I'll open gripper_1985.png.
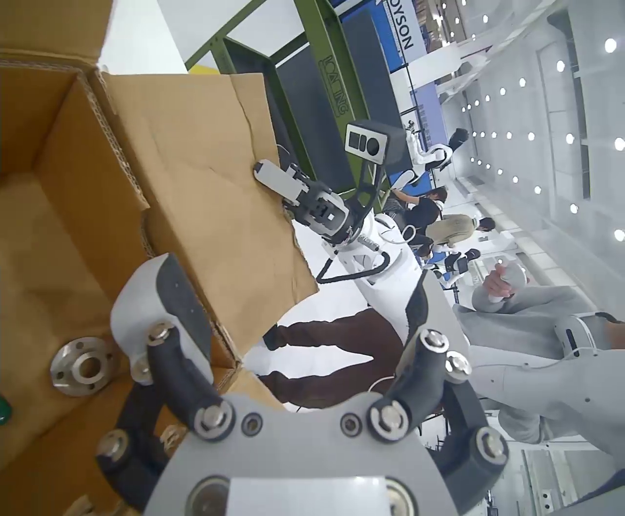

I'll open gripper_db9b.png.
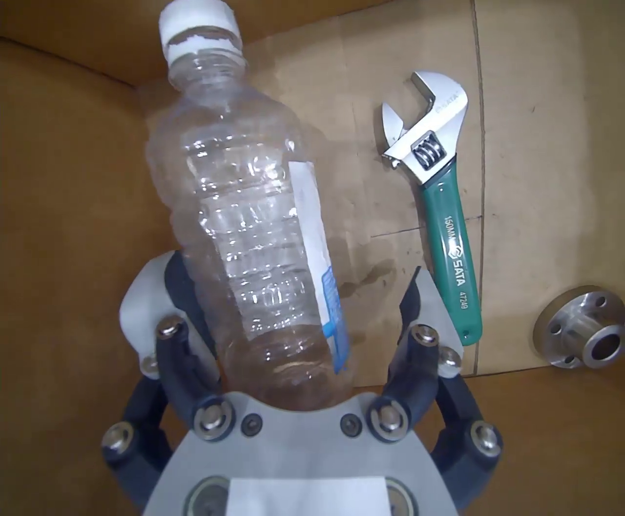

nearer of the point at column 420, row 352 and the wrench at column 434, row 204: the point at column 420, row 352
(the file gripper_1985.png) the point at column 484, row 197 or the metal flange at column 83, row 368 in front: the metal flange at column 83, row 368
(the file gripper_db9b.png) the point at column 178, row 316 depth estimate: 8 cm
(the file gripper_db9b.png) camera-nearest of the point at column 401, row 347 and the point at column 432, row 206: the point at column 401, row 347
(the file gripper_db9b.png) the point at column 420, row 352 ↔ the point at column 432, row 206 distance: 8 cm
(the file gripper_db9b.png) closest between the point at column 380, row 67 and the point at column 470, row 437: the point at column 470, row 437
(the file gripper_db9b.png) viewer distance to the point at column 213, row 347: 9 cm
